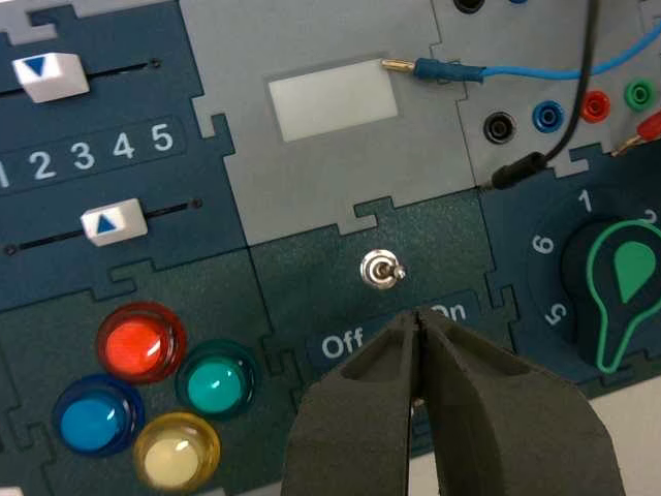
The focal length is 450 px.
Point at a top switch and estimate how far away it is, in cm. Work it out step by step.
Location: (51, 76)
Endpoints: (45, 54), (55, 99)
Apparent size = √((55 - 45)² + (99 - 54)²) = 46 px
Real size ≈ 1.6 cm
Distance from the camera = focal length · real size / apparent size = 450 · 1.6 / 46 = 15.7 cm
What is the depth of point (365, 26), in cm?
18.2
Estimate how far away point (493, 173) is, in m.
0.19
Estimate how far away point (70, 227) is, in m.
0.17
